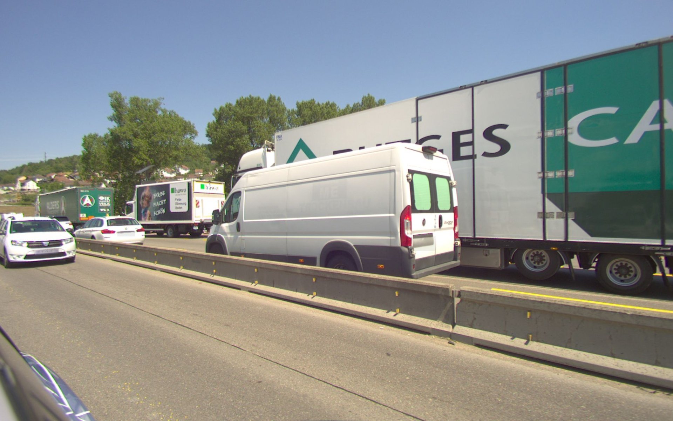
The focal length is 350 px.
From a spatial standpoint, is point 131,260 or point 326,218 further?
point 131,260

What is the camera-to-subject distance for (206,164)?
2687 inches

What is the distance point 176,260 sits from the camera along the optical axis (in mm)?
8554

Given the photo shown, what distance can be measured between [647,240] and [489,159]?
2852 millimetres

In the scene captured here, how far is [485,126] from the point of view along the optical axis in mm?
7260

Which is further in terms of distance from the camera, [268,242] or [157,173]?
[157,173]

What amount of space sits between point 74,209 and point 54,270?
73.7ft

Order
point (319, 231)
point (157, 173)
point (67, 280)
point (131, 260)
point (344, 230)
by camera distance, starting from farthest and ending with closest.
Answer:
point (157, 173), point (131, 260), point (67, 280), point (319, 231), point (344, 230)

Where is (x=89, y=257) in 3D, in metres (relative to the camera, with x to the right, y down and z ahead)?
(-9.03, 1.75, 13.09)

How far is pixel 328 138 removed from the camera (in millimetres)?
10137

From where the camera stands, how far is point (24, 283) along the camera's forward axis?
792cm

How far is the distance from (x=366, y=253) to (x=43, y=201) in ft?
136

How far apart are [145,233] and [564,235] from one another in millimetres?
14993

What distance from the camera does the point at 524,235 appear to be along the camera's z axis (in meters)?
6.82

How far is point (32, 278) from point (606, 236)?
41.0 ft

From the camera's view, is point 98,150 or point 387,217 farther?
point 98,150

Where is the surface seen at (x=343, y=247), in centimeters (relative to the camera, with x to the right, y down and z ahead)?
(20, 62, 587)

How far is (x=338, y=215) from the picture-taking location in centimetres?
601

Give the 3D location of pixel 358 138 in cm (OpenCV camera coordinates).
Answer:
(73, -187, 943)

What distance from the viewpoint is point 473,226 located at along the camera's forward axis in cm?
644

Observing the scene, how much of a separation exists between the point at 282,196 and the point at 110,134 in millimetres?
64645

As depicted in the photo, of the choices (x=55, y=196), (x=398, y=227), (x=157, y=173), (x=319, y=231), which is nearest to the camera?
(x=398, y=227)

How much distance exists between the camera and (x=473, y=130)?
737 centimetres
